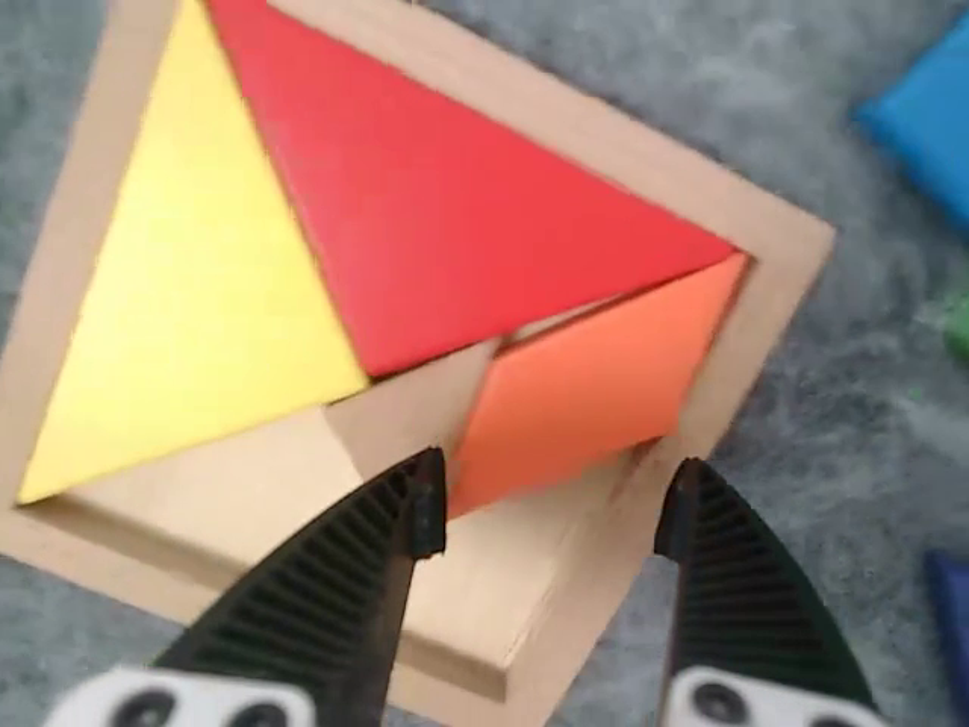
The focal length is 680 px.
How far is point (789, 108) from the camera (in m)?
0.120
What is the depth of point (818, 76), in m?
0.119
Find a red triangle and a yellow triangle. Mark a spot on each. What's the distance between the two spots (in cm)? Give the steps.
Red triangle: at (456, 234), depth ≈ 11.6 cm
Yellow triangle: at (209, 333), depth ≈ 11.9 cm
Difference in the image plane ≈ 4.6 cm
Depth difference = 11.9 - 11.6 = 0.3 cm
Straight-line distance = √(difference in the image plane² + depth difference²) = √(4.6² + 0.3²) = 4.6 cm
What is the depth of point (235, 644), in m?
0.081
